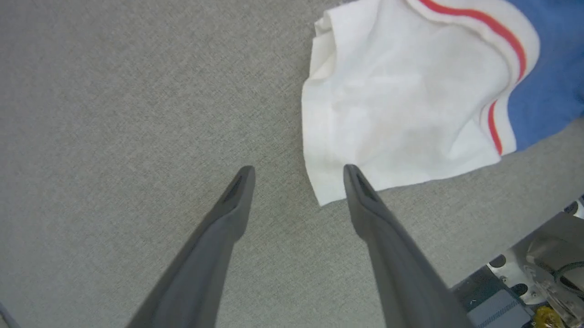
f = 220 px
camera to point (331, 202) distance pls

Approximately 153 mm.

How far back from the lens is point (263, 189)?

Approximately 156 mm.

Can you tell how far point (368, 300) is from the camera?

Approximately 174 mm.

What's the distance to point (518, 178) from the camera position?

Approximately 141 mm.

